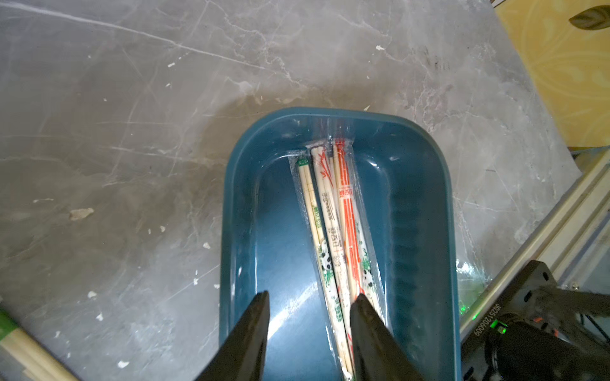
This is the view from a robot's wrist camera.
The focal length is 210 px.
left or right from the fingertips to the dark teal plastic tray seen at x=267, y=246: left
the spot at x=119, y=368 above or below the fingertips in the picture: below
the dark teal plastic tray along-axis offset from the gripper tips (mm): 82
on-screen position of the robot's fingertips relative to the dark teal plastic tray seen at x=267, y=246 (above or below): below
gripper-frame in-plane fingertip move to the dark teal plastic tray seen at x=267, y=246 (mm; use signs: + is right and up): [-33, -42]
